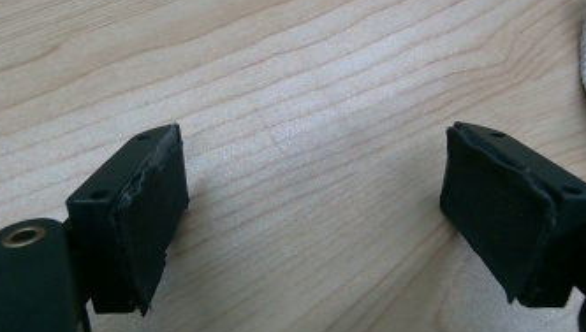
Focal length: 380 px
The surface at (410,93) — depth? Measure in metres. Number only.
0.118

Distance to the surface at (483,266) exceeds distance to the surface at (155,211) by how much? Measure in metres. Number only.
0.021

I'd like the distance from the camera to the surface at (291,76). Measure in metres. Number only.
0.120

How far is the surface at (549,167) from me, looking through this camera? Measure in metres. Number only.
0.068

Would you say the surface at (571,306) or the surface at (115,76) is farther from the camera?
surface at (115,76)

